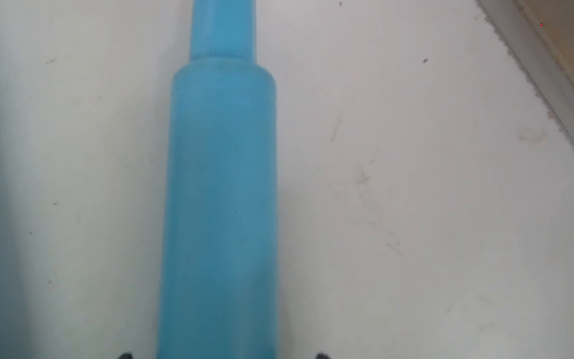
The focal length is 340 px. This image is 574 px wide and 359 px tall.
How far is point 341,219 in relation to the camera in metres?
0.12

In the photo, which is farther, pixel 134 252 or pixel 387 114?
pixel 387 114

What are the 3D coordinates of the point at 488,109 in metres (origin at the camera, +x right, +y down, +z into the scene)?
(0.071, -0.024, 0.142)

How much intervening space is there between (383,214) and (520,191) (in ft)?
0.17

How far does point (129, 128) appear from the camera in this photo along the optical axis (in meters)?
0.11

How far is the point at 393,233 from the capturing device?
0.13m

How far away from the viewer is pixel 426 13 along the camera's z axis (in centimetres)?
14.2

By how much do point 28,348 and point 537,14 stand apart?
275 millimetres

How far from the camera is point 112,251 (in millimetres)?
103

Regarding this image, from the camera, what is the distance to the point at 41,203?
0.325 feet

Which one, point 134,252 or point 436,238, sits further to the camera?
point 436,238

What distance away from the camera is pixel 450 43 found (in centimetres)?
14.3

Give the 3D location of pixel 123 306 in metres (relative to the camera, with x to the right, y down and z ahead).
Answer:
(-0.052, 0.038, 0.102)

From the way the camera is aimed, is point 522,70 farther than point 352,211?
Yes

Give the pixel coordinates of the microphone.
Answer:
(219, 220)

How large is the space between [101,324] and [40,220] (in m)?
0.04

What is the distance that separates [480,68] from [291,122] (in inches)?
2.93

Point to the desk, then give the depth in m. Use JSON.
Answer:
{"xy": [418, 193], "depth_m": 0.131}

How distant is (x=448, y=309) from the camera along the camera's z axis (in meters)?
0.13
